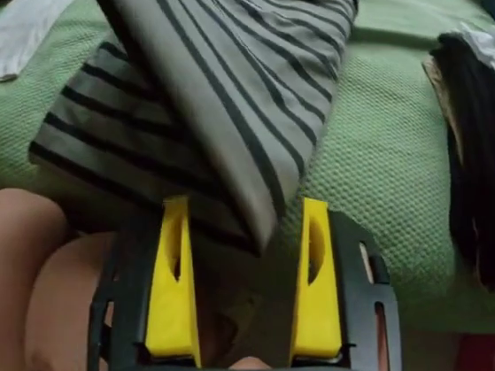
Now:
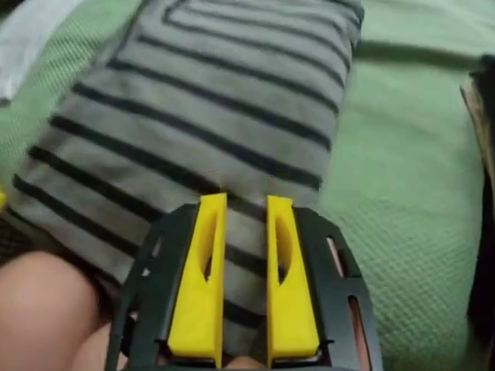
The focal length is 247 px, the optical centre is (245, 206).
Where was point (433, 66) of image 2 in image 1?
[401, 48]
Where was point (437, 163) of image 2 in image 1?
[410, 118]
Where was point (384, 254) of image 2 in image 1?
[378, 182]
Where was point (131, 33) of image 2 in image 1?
moved
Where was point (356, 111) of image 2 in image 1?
[341, 79]
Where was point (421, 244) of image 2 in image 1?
[405, 176]
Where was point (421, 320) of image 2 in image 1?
[416, 238]
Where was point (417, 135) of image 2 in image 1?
[392, 98]
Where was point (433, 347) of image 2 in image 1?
[430, 264]
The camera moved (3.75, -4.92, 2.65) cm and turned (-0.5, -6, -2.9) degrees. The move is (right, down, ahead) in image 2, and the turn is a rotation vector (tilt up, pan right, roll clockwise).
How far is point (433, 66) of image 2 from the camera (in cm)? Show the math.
Match in image 1: (401, 48)
Lens distortion: too large to triangulate
Depth by eye ≈ 21.4 cm
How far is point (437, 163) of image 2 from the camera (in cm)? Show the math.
Match in image 1: (410, 118)
Lens distortion: too large to triangulate
Depth by eye ≈ 17.8 cm
